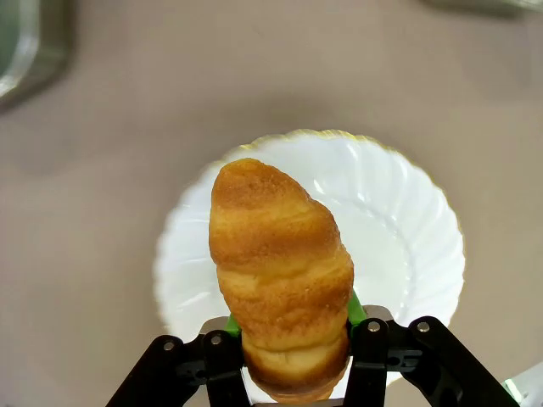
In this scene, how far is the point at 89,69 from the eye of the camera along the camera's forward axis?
15.6 centimetres

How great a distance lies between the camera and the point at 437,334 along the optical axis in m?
0.09

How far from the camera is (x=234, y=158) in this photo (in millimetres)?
169

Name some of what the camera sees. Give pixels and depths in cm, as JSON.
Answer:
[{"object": "golden-brown ridged croissant", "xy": [280, 280], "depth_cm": 10.0}, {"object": "round white scalloped plate", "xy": [407, 230], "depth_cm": 18.1}]

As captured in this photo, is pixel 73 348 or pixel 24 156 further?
pixel 73 348

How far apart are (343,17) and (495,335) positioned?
0.30 m

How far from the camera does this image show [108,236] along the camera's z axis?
196mm

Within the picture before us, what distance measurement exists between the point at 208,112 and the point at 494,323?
0.29m

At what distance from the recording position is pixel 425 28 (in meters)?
0.15

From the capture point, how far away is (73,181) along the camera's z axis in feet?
0.60

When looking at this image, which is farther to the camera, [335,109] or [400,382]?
[400,382]

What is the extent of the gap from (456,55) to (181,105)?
17.5cm

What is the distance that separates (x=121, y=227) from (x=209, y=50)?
0.13 metres

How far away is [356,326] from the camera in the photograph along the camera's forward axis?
0.11 metres

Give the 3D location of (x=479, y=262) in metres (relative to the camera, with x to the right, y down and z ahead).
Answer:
(0.156, 0.034, 0.200)

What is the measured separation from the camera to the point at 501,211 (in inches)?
7.41

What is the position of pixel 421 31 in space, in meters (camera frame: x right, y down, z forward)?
(0.088, -0.115, 0.149)

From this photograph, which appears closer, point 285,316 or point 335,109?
point 285,316
